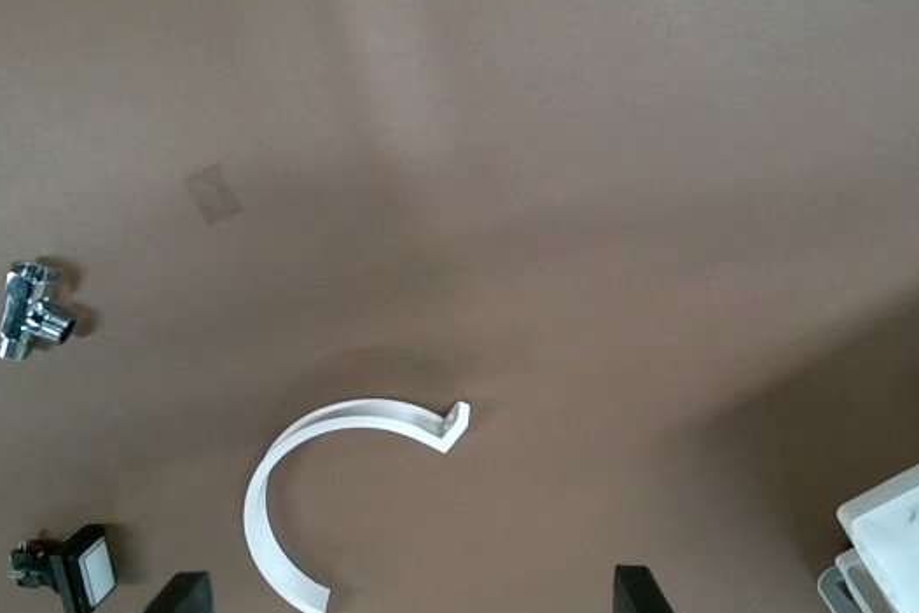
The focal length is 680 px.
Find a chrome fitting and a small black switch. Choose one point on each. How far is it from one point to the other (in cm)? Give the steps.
Chrome fitting: at (27, 309), depth ≈ 39.2 cm
Small black switch: at (67, 571), depth ≈ 42.9 cm
Gap across the image ≈ 16.7 cm
Depth gap = 42.9 − 39.2 = 3.7 cm
Distance = √(gap across the image² + depth gap²) = √(16.7² + 3.7²) = 17.1 cm
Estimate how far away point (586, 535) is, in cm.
45.9
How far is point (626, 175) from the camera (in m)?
0.380
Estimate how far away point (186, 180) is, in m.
0.379
